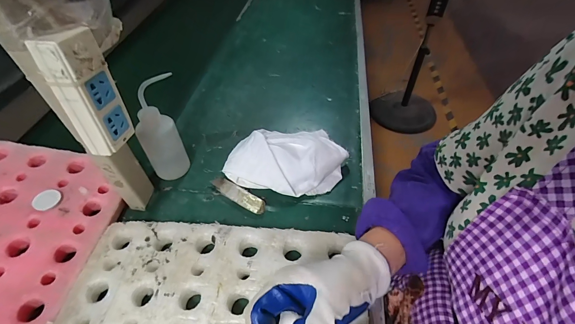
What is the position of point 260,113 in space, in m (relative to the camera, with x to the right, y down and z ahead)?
(-0.060, -0.107, 0.631)

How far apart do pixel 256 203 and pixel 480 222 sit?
0.311 meters

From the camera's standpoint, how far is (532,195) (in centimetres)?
21.6

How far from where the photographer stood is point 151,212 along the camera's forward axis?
1.560 feet

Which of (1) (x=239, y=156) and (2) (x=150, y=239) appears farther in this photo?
(1) (x=239, y=156)

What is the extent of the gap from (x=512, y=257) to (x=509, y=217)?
31 millimetres

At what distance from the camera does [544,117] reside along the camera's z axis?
0.224 meters

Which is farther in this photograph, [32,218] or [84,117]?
[32,218]

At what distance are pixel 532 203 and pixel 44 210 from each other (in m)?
0.580

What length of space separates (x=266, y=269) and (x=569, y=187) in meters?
0.308

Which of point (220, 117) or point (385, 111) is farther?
point (385, 111)

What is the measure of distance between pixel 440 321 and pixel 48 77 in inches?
18.43

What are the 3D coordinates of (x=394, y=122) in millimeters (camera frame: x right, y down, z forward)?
(675, -248, 1792)

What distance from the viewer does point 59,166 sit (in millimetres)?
471

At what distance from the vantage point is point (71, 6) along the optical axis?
286 mm

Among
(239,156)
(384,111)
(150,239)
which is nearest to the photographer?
(150,239)

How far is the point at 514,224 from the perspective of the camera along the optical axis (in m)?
0.225

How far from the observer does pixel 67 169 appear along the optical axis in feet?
1.548

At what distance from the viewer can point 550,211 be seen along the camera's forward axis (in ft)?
0.674

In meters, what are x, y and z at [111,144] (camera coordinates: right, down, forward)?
(-0.208, -0.020, 0.337)

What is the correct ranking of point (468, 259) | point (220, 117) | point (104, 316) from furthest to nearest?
point (220, 117), point (104, 316), point (468, 259)

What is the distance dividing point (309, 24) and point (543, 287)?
1.079m

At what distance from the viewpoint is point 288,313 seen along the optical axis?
239 mm
